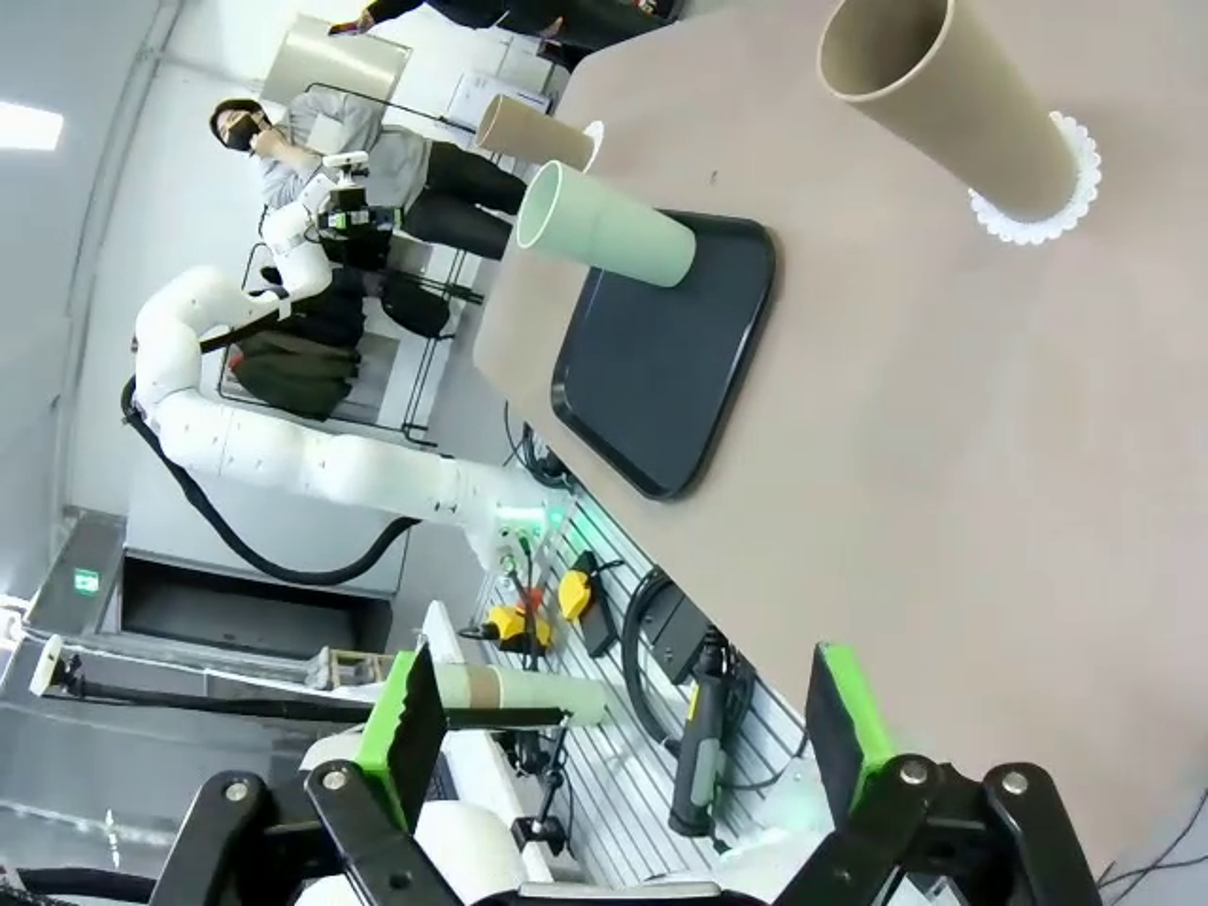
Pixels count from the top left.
Prompt: From the camera, how far is the black tray? [centimetres] Use a full sentence.
Response: From the viewpoint of this photo, the black tray is 68.1 cm away.

Prompt: What's the overall length of the mint cup at (576, 218)? [centimetres] Use a full sentence.
Response: From one end to the other, the mint cup at (576, 218) is roughly 17.3 cm.

Prompt: If you measured from the camera, would the mint cup at (576, 218) or the tan cup at (978, 114) be closer? Use a full sentence.
Response: Of the mint cup at (576, 218) and the tan cup at (978, 114), the lower depth value goes to the tan cup.

